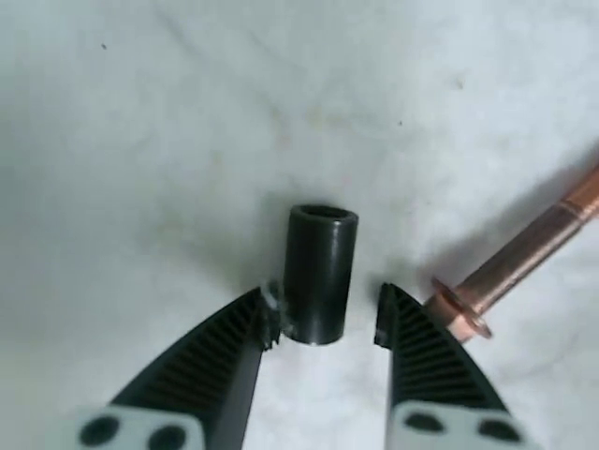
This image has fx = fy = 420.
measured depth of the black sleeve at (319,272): 11.0 centimeters
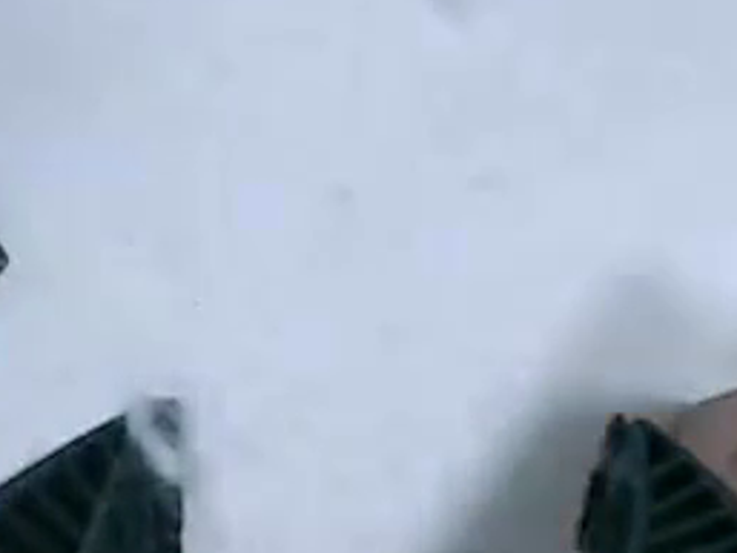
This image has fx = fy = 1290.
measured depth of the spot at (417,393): 28.7 centimeters
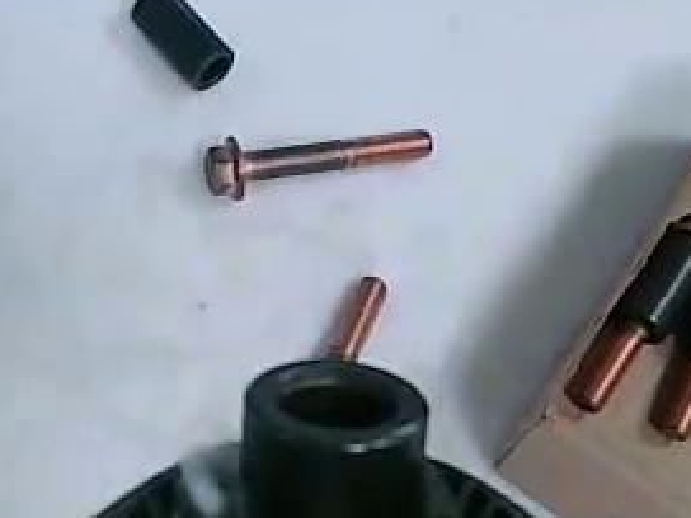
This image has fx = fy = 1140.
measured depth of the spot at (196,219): 35.6 centimeters
